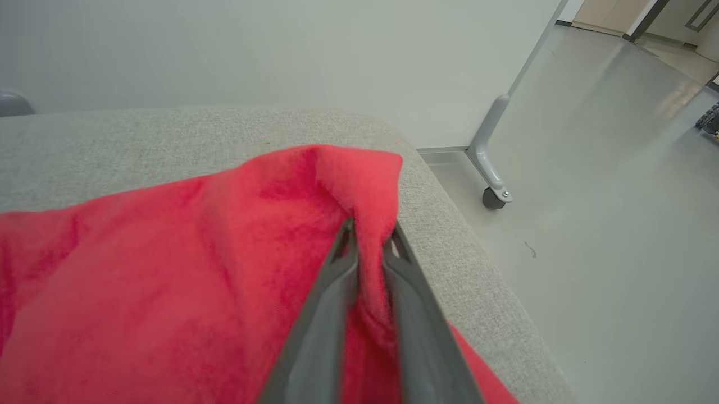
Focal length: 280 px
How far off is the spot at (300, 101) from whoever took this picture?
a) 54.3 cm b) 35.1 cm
a)
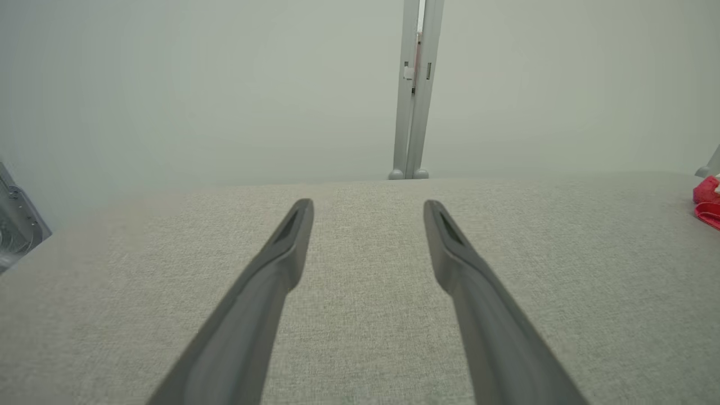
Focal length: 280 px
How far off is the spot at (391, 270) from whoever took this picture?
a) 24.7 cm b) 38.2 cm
a)
